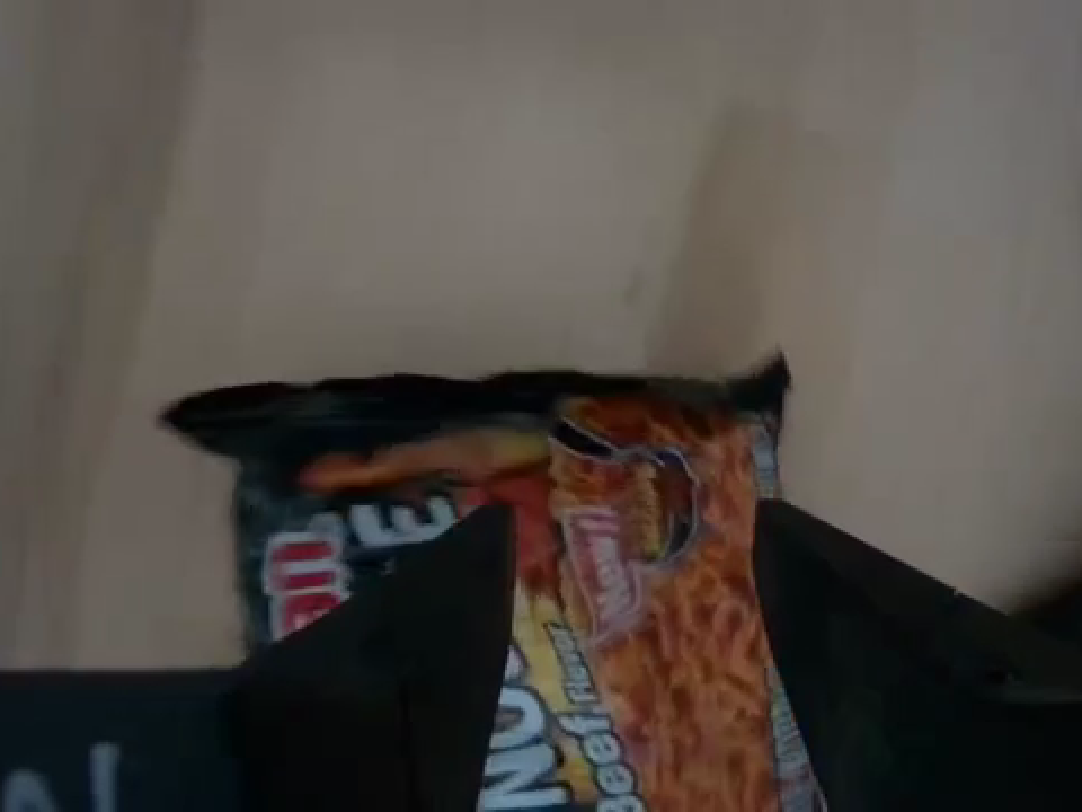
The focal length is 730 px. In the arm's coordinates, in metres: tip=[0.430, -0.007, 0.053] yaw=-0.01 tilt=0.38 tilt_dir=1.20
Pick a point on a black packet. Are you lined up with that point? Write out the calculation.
Black packet: at (632, 483)
Where the gripper would land: (613, 515)
Offset right in the image ≈ 0.004 m
Offset up in the image ≈ 0.006 m
Image right, in the arm's axes = (cos(yaw), sin(yaw)) = (cos(-0.01), sin(-0.01)) = (1.000, -0.010)
Image up, in the arm's axes = (-sin(yaw), cos(yaw)) = (0.010, 1.000)
Move = offset right × image right + offset up × image up = 0.004 × (1.000, -0.010) + 0.006 × (0.010, 1.000) = (0.004, 0.006) m
New position = tip + move = (0.430, -0.007) + (0.004, 0.006) = (0.434, -0.001) m
Distance to move = √(0.004² + 0.006²) = 0.007 m
Lined up (within 0.02 m)? 0.007 < 0.02, so yes
